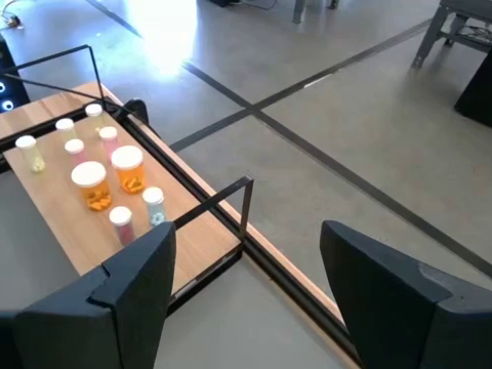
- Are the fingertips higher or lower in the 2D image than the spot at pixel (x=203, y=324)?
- Higher
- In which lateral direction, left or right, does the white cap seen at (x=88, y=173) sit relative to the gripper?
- Left
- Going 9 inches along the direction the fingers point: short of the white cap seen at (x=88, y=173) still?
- Yes
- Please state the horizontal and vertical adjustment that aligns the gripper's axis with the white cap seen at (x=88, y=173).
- Left: 7.6 inches / down: 3.6 inches
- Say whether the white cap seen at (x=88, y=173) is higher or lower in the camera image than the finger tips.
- Higher
